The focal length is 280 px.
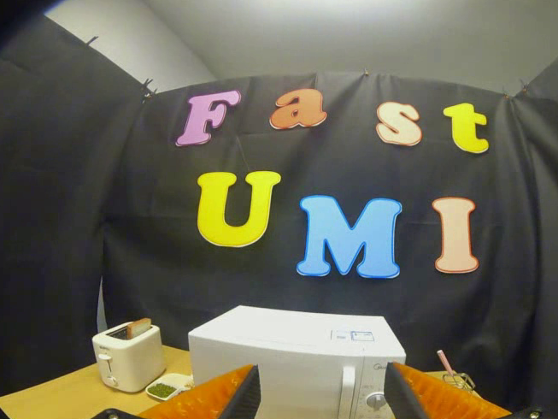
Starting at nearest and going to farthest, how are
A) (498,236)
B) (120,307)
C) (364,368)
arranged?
(364,368) < (498,236) < (120,307)

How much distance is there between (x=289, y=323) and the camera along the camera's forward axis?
1.831 feet

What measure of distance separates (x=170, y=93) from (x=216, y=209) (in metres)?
0.882

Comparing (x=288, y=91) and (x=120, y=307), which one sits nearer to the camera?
(x=120, y=307)

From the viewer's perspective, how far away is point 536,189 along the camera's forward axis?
2.320ft

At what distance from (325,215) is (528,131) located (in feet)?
3.203

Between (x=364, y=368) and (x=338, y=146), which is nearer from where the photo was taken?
(x=364, y=368)

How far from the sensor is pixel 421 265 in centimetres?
81.6

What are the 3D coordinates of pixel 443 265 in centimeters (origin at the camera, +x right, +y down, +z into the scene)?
(54.4, 19.7, 79.4)

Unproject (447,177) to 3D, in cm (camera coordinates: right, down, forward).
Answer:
(60.2, -16.1, 89.1)

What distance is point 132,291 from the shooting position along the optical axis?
3.342 feet

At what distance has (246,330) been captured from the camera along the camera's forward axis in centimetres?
49.6

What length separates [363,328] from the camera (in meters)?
0.507

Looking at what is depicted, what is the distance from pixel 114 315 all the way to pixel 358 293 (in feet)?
3.460

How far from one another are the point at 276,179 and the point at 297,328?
65.7cm

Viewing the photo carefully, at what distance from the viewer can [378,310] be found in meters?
0.804

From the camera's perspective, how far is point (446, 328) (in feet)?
2.365

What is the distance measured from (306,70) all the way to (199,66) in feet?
5.544

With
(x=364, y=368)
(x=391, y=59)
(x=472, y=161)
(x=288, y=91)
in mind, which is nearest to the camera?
(x=364, y=368)

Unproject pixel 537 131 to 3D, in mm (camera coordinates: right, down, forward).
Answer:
(993, -446, 729)

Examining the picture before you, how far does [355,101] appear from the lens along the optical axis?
1.083 metres

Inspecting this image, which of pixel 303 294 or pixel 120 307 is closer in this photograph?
pixel 303 294

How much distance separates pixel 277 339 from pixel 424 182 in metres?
0.796
